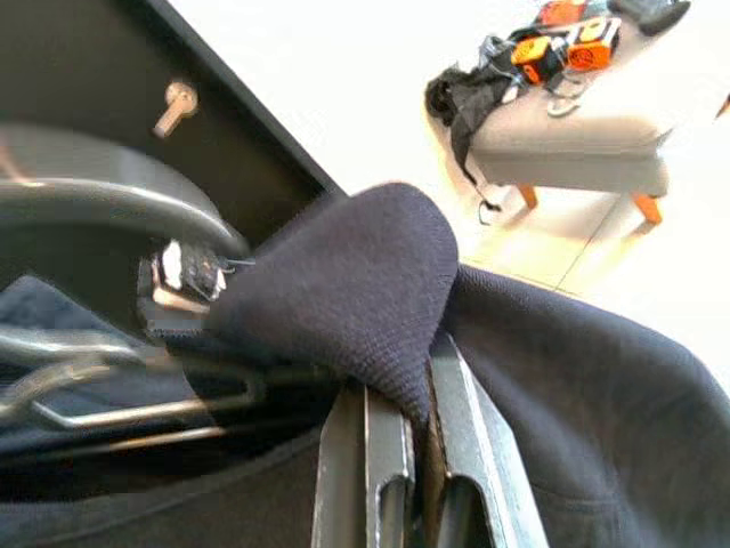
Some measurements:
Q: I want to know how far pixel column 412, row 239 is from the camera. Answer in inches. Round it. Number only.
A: 4
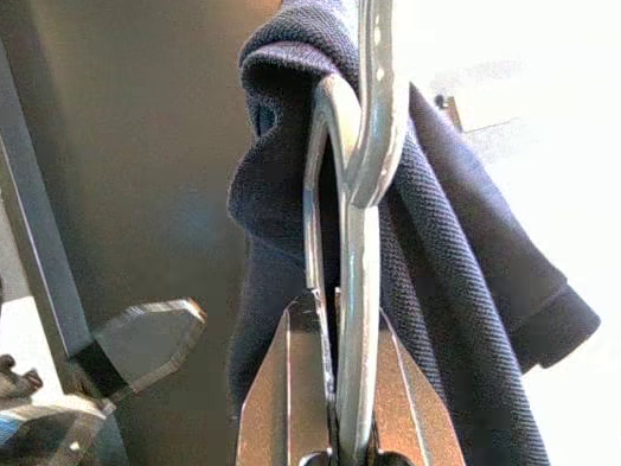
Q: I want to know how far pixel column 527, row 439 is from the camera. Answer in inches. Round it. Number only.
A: 4
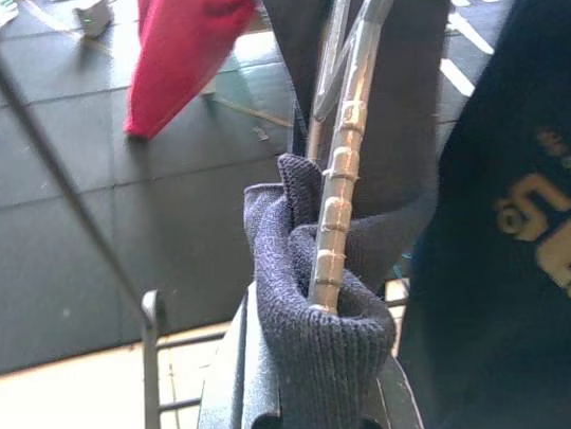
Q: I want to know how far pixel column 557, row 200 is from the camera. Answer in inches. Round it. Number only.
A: 10
